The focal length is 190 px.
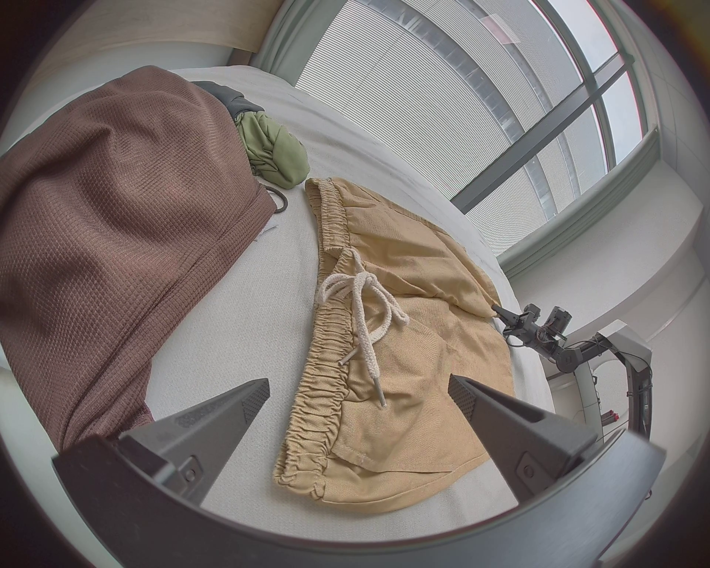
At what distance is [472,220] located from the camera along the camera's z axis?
1352 millimetres

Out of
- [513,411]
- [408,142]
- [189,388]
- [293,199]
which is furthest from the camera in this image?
[408,142]

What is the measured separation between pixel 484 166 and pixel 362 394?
1638mm

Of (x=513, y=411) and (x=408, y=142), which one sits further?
(x=408, y=142)

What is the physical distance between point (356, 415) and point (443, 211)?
32.73 inches

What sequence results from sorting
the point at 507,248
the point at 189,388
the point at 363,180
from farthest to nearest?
the point at 507,248
the point at 363,180
the point at 189,388

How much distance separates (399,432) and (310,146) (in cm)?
43.8

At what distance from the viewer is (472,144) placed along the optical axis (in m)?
0.98

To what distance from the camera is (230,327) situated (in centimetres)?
11.2

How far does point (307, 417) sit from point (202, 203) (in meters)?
0.15

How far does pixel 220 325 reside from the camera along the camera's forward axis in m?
0.11

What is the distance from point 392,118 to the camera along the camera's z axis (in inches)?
35.12

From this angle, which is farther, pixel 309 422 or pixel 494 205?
pixel 494 205

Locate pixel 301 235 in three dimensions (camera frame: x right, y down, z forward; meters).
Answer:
(-0.056, -0.052, 0.196)

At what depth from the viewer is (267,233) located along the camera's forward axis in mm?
173

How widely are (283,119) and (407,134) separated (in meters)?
0.99

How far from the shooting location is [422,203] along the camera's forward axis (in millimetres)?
549

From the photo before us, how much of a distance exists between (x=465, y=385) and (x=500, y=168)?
5.280 ft

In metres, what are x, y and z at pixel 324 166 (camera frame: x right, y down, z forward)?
(-0.054, -0.208, 0.302)

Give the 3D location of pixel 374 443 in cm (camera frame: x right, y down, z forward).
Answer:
(1.2, 10.0, 9.9)

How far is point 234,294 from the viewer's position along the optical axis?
0.408 feet

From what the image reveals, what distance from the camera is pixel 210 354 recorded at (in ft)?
0.32

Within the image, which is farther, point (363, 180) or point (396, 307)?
point (363, 180)
